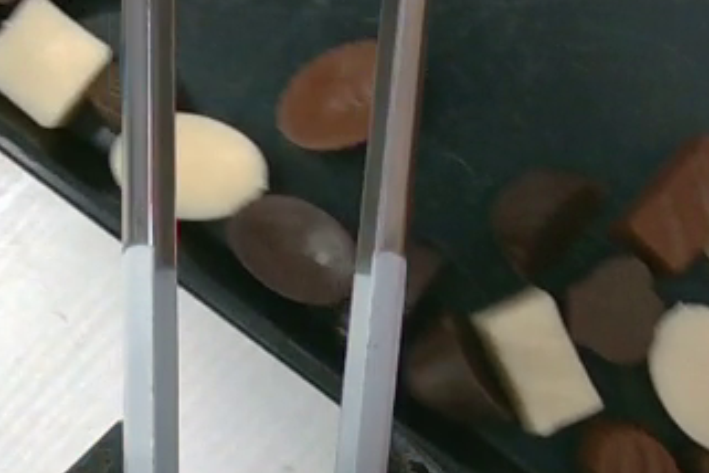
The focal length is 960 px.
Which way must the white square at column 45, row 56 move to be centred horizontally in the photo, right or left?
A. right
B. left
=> A
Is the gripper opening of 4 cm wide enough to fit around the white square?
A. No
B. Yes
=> B
